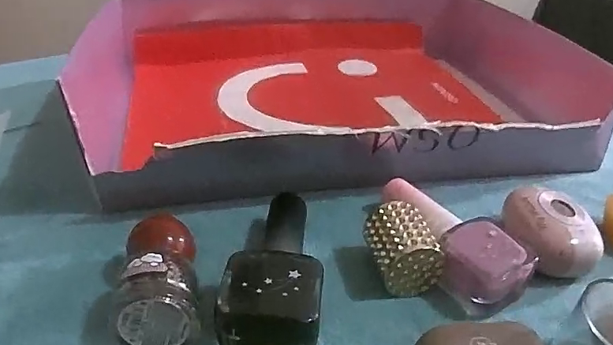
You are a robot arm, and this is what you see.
Input: Pretend the robot grabs the pink cardboard tray at <536, 152> and brings it to the gold studded cap at <405, 247>. Does the gripper carry it left or right in the frame?
Output: Left.
Input: From the camera's point of view, does the pink cardboard tray at <536, 152> need to move closer or farther to get to the red-capped jar?
Output: Closer.
Input: To drag the pink cardboard tray at <536, 152> across to the red-capped jar, does it go up or down in the image?
Output: Down.
Input: the move from the red-capped jar at <157, 286> to the gold studded cap at <405, 247> in camera left/right, up/down, forward/back?
Output: Right: 8.6 cm; up: 1.2 cm; forward: 2.0 cm.
